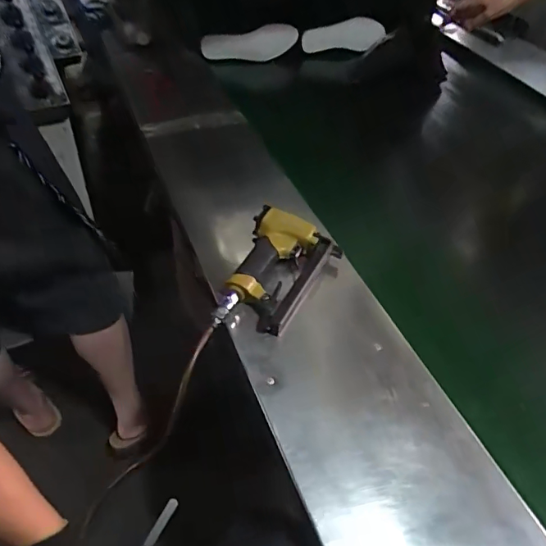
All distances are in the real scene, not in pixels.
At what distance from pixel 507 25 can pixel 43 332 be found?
4.972 feet

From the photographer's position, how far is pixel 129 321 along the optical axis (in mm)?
1149

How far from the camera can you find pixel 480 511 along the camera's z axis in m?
0.511

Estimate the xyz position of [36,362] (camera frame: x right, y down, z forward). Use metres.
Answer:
(-0.577, 0.219, 1.185)

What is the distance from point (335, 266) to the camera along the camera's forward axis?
2.458 ft

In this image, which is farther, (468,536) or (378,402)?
(378,402)

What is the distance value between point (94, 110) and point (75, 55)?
0.168 m

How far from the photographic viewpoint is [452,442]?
563mm

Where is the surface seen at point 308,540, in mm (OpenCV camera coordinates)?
(42, 312, 567)

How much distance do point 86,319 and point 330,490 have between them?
2.387ft

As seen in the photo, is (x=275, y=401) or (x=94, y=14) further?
(x=94, y=14)

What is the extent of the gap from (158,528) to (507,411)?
46.2 centimetres

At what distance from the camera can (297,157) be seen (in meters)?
1.628

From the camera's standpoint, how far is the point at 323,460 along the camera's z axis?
536mm

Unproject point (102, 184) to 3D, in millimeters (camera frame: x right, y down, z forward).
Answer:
(-474, -248, 1353)

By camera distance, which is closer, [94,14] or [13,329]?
[13,329]

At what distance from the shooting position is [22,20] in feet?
3.577

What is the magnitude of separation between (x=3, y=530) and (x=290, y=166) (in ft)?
4.534

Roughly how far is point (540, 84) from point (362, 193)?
0.705 metres

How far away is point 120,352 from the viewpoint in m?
1.104

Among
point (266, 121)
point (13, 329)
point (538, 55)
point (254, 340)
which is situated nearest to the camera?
point (254, 340)

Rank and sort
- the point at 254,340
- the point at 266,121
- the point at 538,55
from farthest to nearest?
the point at 266,121, the point at 538,55, the point at 254,340

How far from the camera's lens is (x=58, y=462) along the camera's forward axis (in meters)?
1.217
